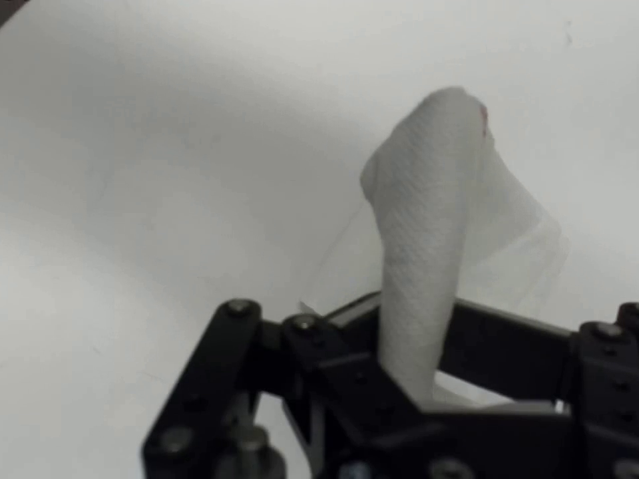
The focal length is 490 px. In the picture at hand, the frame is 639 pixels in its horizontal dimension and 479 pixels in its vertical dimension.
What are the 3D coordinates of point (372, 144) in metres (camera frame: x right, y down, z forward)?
(0.041, -0.075, 0.381)

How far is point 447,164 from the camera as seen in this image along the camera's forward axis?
140 millimetres

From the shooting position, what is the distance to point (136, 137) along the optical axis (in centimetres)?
36.6

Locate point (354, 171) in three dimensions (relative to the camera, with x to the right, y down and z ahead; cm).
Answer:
(2.7, -5.3, 38.0)

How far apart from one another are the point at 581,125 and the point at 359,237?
0.668ft

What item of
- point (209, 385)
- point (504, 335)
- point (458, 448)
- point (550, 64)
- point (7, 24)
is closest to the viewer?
point (458, 448)

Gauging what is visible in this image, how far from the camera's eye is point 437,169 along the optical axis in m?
0.139

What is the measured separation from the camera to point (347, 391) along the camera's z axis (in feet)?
0.300

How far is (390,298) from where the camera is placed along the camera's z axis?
14.0 centimetres

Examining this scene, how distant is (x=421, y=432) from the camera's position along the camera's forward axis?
8.0cm

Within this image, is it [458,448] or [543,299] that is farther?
[543,299]

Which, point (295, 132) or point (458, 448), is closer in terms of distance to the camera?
point (458, 448)

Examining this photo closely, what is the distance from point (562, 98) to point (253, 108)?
24.8 cm

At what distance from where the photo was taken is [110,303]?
0.365 metres

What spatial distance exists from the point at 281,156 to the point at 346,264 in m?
0.097

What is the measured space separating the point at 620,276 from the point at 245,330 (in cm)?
38.1

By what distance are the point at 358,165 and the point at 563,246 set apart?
177mm

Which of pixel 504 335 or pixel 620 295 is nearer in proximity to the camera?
pixel 504 335

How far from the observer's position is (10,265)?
359 mm

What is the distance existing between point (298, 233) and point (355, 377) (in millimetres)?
283

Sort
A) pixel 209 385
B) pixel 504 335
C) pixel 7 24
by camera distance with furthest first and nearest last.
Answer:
pixel 7 24 → pixel 504 335 → pixel 209 385

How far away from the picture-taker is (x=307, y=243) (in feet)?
1.236

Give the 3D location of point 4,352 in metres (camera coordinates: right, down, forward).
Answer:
(-0.231, 0.083, 0.359)
